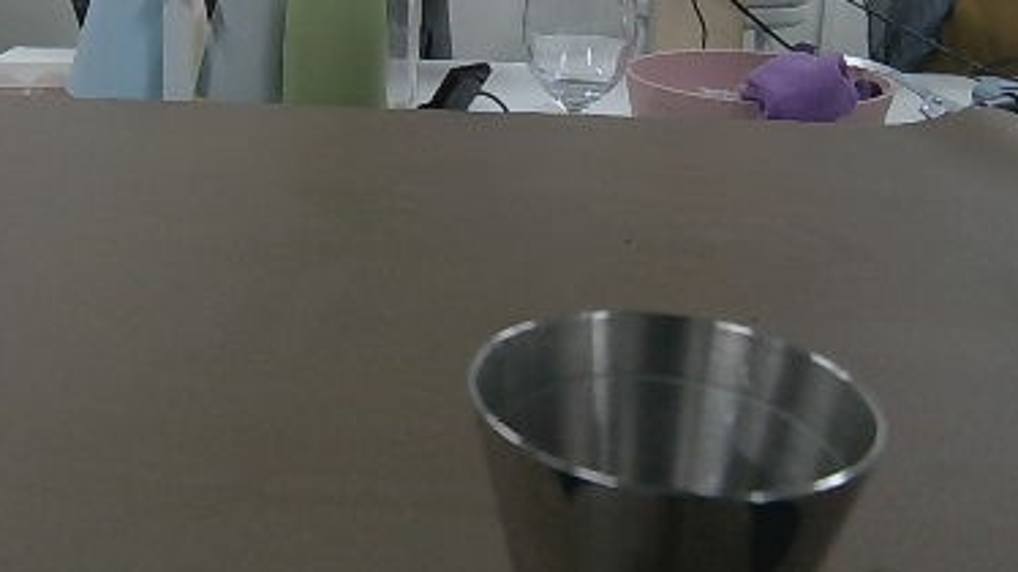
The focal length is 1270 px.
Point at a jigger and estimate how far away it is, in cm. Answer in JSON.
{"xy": [676, 521], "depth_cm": 12.7}
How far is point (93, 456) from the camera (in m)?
0.357
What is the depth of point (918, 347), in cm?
45.2
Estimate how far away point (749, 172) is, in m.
0.659
